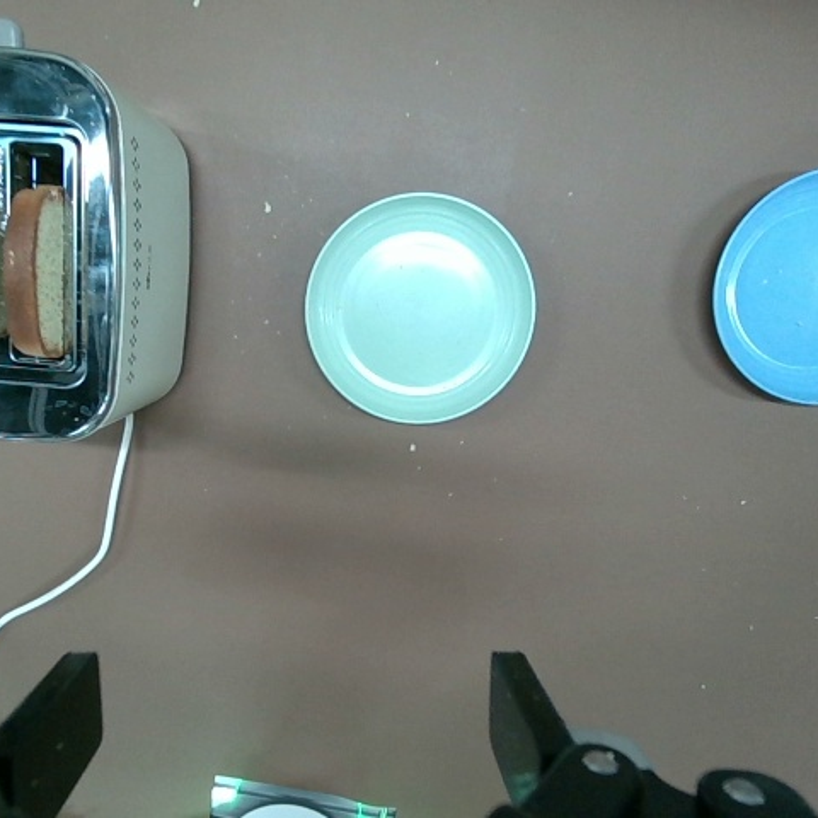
The Euclidean distance from the gripper fingertips to the toaster is 39.1 centimeters.
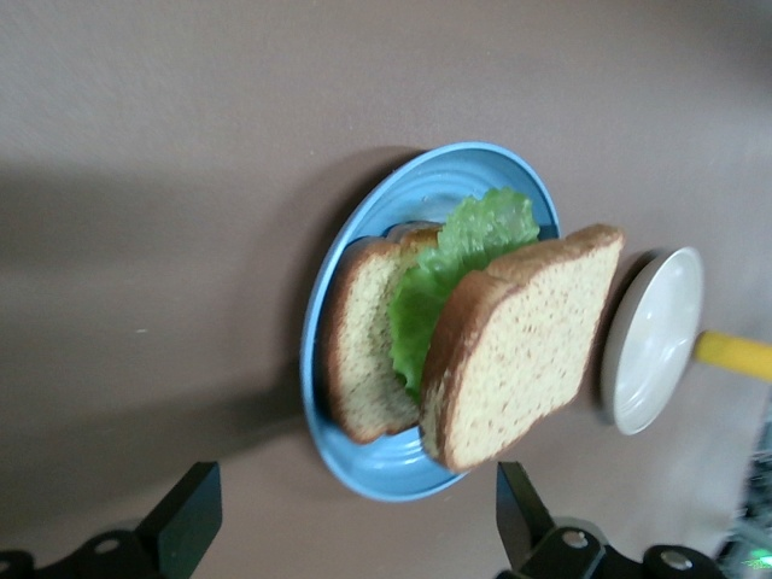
The Euclidean distance from the gripper fingertips to the lettuce is 10.9 centimeters.
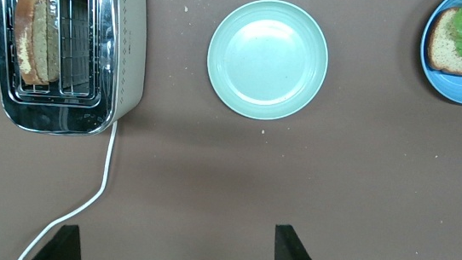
The Euclidean distance from the gripper fingertips to the toaster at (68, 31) is 34.4 centimeters.
